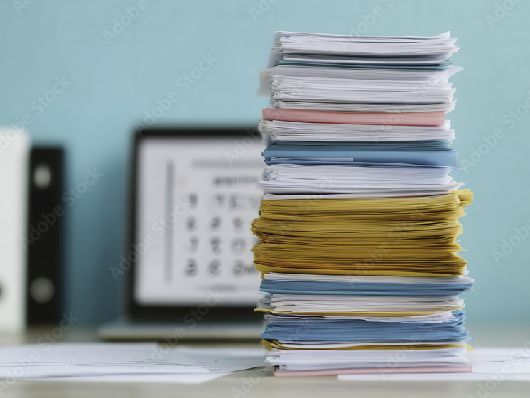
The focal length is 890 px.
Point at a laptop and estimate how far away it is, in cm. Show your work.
Location: (192, 237)
Edges: (177, 339), (204, 128)
Size in pixels = √((204 - 177)² + (339 - 128)²) = 213 px
True size ≈ 31.9 cm
Depth = focal length × true size / size in pixels = 890 × 31.9 / 213 = 133.3 cm
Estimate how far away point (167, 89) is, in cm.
140.0
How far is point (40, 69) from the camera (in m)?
1.405
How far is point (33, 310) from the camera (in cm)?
131.8
